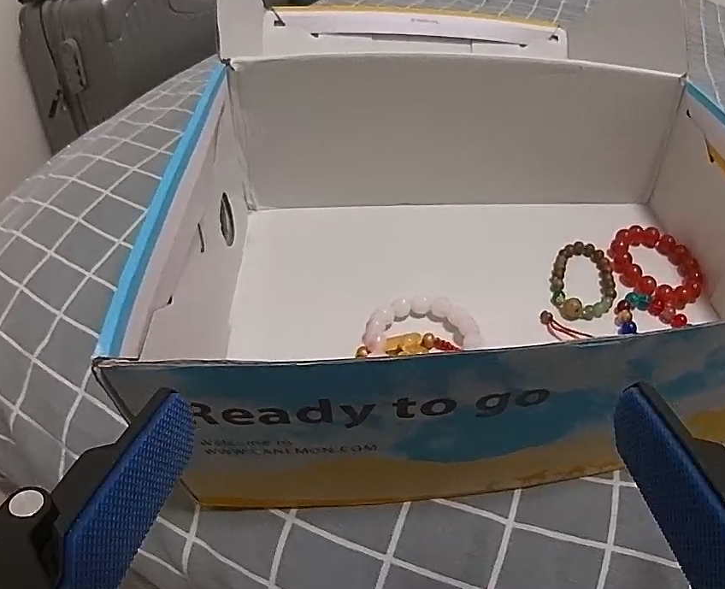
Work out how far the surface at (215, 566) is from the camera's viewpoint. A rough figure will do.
23 centimeters.

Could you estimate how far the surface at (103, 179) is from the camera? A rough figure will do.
40 centimeters.

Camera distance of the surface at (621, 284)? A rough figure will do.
32 centimeters.

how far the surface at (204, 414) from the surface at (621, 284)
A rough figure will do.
28 centimeters.

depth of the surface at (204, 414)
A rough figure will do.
17 centimeters.

